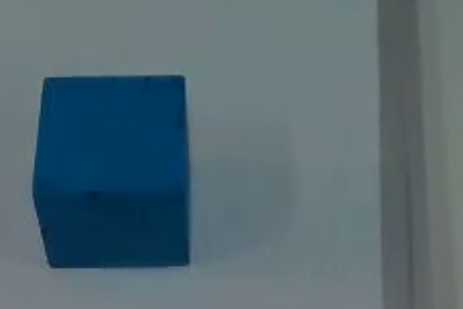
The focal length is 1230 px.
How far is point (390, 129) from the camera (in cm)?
46.5
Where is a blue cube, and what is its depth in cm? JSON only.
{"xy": [112, 169], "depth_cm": 39.4}
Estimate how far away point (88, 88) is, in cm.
41.7
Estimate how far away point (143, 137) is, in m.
0.402
